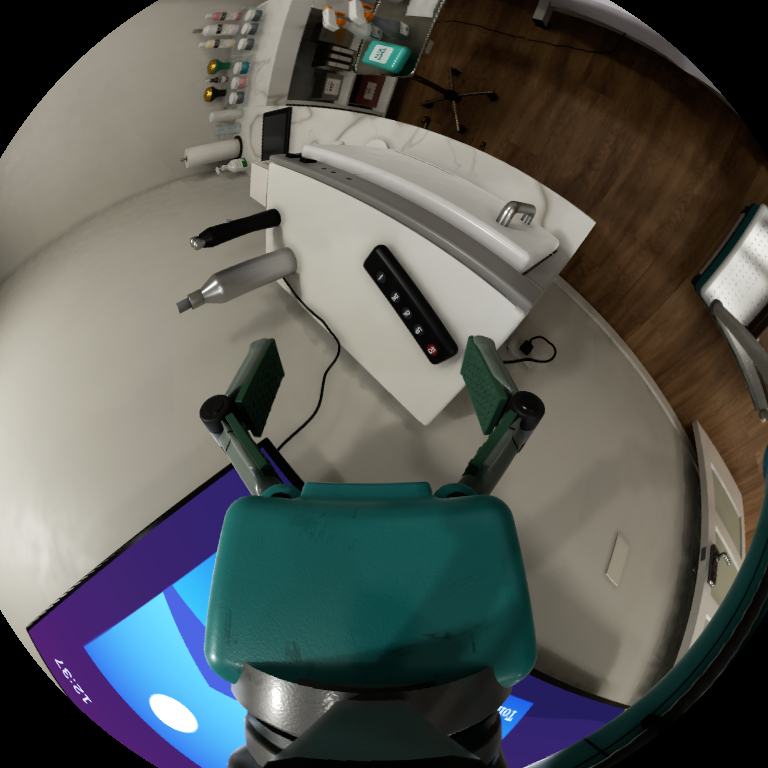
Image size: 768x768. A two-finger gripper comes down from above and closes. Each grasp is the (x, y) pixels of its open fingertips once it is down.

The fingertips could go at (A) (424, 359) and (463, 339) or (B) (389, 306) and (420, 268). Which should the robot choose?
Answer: B

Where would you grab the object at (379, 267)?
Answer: [[396, 320], [427, 272]]

